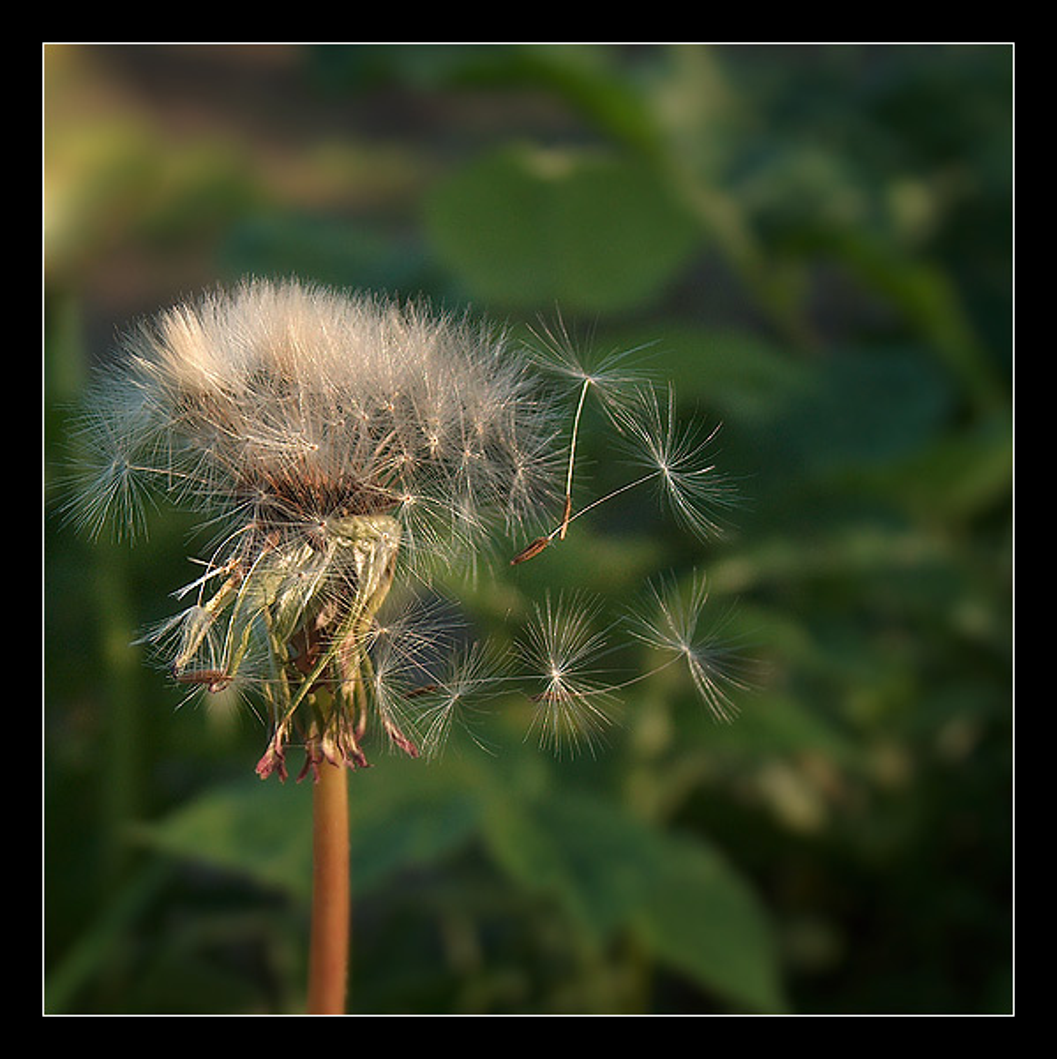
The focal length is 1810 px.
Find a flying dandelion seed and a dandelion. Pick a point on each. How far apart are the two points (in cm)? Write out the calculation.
Flying dandelion seed: at (567, 673), depth: about 13.5 cm
Dandelion: at (367, 518), depth: about 12.7 cm
Gap across the image: about 1.8 cm
Depth gap = 13.5 - 12.7 = 0.8 cm
Distance = sqrt(gap across the image^2 + depth gap^2) = sqrt(1.8^2 + 0.8^2) = 2.0 cm
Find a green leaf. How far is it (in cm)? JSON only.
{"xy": [286, 826], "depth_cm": 20.1}
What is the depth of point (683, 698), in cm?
24.9
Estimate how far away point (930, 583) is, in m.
0.261
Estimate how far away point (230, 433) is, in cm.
13.0
